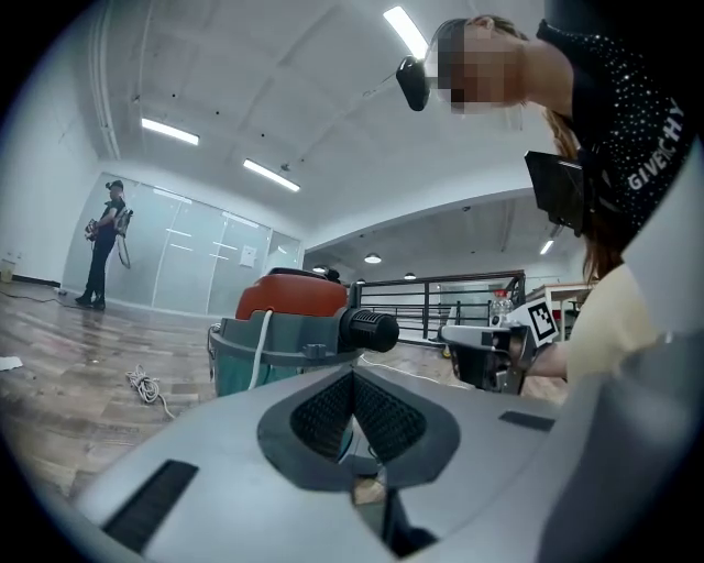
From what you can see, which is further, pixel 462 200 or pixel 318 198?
pixel 318 198

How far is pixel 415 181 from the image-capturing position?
2792 millimetres

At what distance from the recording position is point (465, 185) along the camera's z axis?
7.098 feet

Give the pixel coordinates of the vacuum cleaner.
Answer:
(288, 319)

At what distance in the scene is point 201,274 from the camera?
282.1 centimetres

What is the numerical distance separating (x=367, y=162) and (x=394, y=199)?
132.5 centimetres

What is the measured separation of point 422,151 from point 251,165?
3.427 m

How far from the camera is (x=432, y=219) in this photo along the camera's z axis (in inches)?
190.51

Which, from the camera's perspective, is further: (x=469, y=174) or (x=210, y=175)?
(x=210, y=175)

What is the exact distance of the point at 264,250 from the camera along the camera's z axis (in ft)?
12.987

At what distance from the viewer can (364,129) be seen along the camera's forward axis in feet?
8.554

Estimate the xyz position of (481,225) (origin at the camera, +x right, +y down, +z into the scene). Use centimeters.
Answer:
(440.5, -192.7, 466.6)

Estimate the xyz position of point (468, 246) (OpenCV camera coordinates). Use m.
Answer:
(4.714, -1.445, 5.876)

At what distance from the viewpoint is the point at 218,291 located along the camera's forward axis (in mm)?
3071

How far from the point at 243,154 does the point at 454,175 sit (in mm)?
4576

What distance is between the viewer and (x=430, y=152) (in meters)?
2.622

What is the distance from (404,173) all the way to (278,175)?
2565 mm

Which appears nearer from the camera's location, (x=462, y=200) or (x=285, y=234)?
(x=462, y=200)
